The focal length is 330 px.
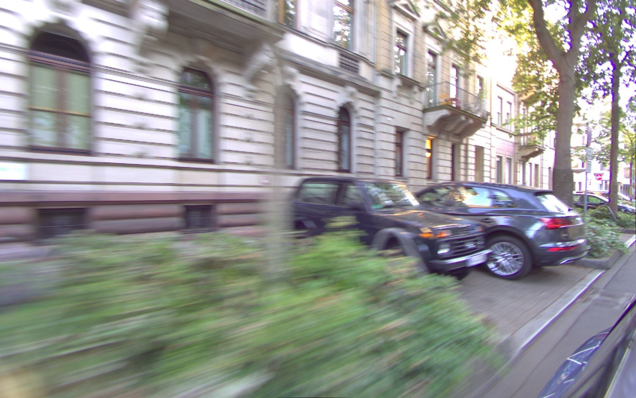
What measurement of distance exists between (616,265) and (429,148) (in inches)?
354

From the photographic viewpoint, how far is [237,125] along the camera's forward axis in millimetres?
8299

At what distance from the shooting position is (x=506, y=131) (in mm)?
20682

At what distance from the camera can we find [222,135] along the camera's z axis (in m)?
8.14

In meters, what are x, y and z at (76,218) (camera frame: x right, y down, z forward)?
(-4.60, 0.43, 6.38)

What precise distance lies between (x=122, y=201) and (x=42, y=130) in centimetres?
187

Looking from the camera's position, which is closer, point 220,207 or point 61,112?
point 61,112

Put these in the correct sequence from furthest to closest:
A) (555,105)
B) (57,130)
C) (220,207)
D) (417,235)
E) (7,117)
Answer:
(555,105)
(220,207)
(57,130)
(7,117)
(417,235)

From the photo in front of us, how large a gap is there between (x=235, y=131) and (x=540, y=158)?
26.1 m

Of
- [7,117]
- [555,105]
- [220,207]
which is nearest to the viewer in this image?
[7,117]

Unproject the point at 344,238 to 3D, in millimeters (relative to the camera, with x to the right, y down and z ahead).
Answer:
(512, 679, 5390)

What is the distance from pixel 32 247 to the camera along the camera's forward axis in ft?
18.8

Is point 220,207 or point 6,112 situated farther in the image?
point 220,207

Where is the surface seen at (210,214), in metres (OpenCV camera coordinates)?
(-2.57, 0.47, 8.19)

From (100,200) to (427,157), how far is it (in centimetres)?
1222

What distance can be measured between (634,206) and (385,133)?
1477cm

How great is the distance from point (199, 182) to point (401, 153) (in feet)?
28.4

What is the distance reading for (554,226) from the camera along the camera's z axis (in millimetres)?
5355

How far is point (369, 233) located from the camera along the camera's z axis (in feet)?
16.3

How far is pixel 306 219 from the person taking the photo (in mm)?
6026

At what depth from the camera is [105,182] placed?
6.45m

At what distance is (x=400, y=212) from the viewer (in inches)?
191

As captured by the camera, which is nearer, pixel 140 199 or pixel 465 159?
pixel 140 199
